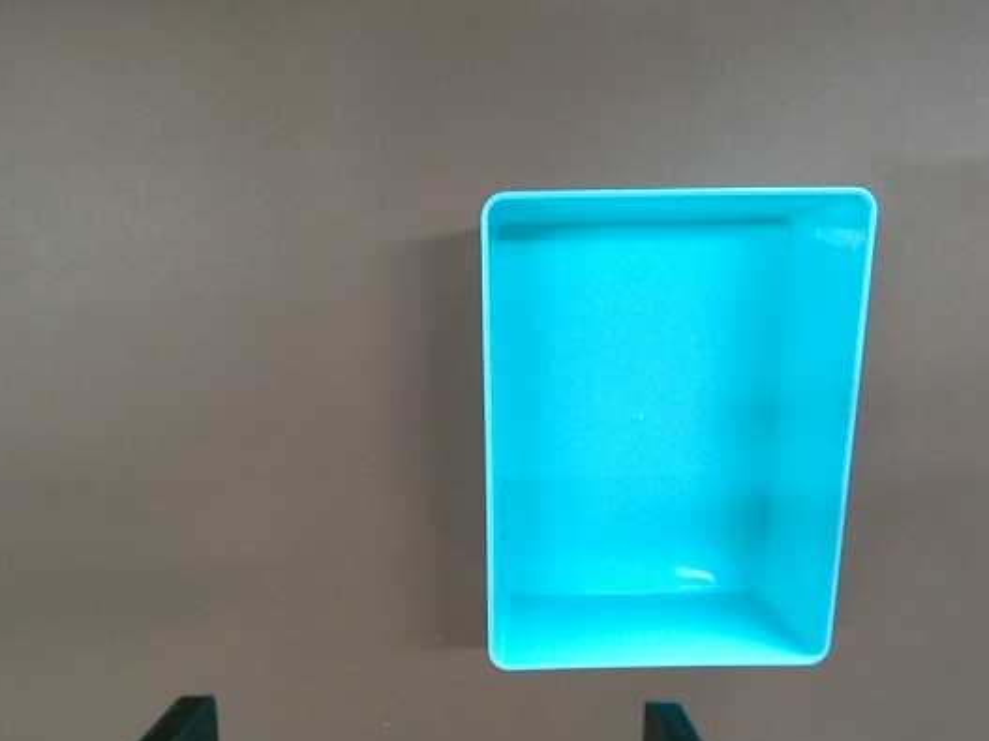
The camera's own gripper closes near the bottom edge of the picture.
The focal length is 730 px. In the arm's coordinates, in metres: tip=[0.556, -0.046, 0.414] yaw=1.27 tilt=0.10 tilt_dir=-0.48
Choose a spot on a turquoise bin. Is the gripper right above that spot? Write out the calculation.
Turquoise bin: pixel (674, 332)
Going straight down, the gripper lands at: (474, 417)
Offset right in the picture ~ 0.153 m
Offset up in the picture ~ 0.064 m
Picture right, in the arm's axes = (cos(yaw), sin(yaw)) = (cos(1.27), sin(1.27)) = (0.296, 0.955)
Picture up, in the arm's axes = (-sin(yaw), cos(yaw)) = (-0.955, 0.296)
Move = offset right * picture right + offset up * picture up = 0.153 * (0.296, 0.955) + 0.064 * (-0.955, 0.296) = (-0.016, 0.165) m
New position = tip + move = (0.556, -0.046) + (-0.016, 0.165) = (0.540, 0.119) m
Distance to move = sqrt((-0.016)**2 + 0.165**2) = 0.166 m
Lined up (within 0.02 m)? 0.166 >= 0.02, so no
